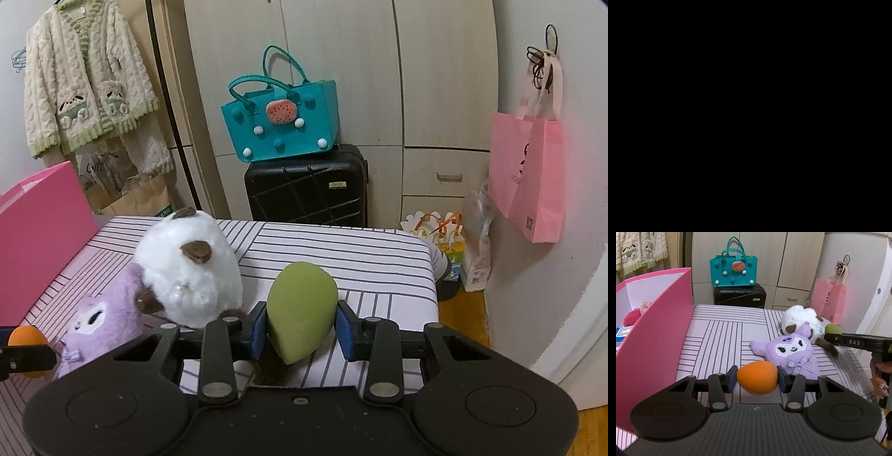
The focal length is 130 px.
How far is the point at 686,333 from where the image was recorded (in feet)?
0.73

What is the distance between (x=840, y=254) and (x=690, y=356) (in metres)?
1.09

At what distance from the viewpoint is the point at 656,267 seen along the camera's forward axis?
703 mm

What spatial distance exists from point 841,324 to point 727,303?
30.64 inches

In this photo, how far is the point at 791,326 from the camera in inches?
8.76

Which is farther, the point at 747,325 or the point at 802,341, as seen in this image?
the point at 747,325

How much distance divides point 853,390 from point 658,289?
463mm

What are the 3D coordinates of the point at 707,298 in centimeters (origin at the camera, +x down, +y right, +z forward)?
(-33.4, -40.5, 99.1)

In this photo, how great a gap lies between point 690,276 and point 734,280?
607mm

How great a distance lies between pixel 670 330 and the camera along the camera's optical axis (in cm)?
14.4

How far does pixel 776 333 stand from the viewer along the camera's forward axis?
0.894 feet

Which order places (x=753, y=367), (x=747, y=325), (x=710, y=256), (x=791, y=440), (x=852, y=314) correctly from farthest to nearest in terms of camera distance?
(x=710, y=256) > (x=852, y=314) > (x=747, y=325) > (x=753, y=367) > (x=791, y=440)

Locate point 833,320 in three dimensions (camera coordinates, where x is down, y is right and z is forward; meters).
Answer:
(-0.117, 0.500, 0.714)

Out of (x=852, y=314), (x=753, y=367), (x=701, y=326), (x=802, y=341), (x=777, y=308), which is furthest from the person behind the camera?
(x=777, y=308)

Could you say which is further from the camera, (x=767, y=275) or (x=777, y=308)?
(x=777, y=308)

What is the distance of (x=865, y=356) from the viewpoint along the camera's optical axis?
27.37 inches

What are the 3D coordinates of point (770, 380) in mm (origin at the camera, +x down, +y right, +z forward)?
(44, 16, 129)

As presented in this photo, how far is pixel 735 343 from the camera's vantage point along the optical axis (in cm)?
23.1

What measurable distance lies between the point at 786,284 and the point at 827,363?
966mm

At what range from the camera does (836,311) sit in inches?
27.09

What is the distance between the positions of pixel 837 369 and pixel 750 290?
737 mm

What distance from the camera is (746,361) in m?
0.20

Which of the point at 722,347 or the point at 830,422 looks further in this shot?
the point at 722,347
